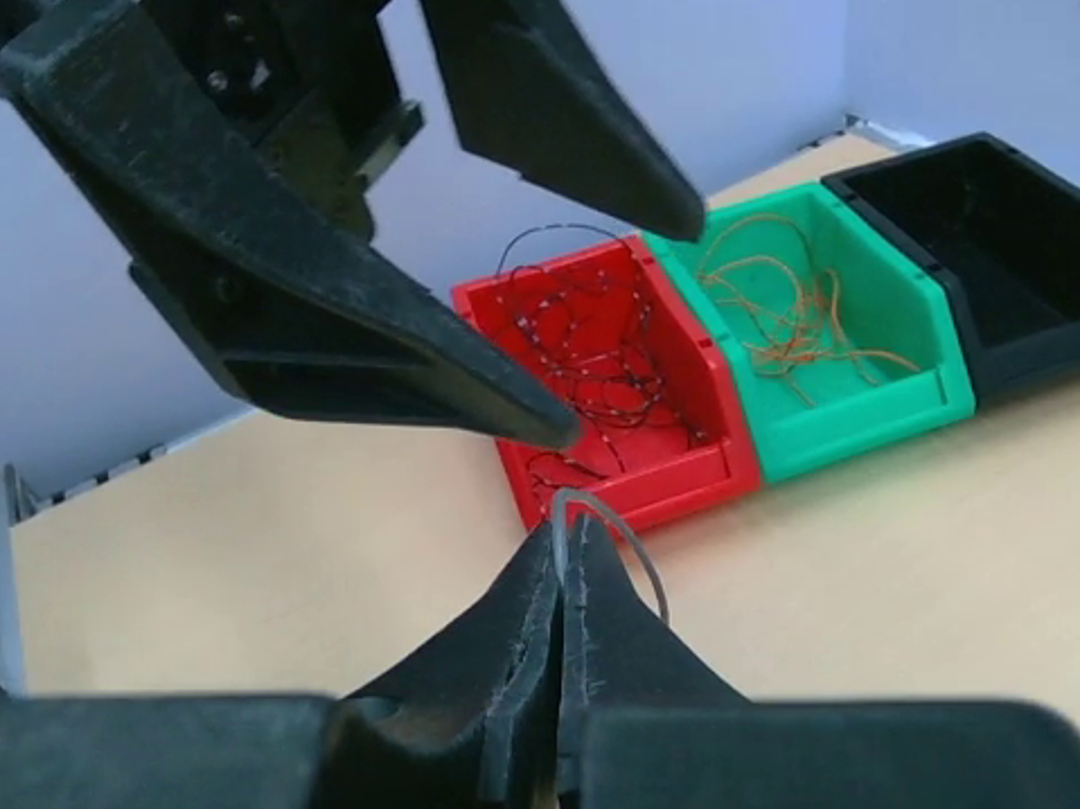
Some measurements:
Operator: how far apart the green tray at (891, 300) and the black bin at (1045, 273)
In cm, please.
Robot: 12 cm
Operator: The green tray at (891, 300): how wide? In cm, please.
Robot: 12 cm
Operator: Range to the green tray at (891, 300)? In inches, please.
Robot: 19 in
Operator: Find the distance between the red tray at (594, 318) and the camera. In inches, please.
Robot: 22 in
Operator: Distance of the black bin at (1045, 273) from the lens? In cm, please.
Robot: 54 cm
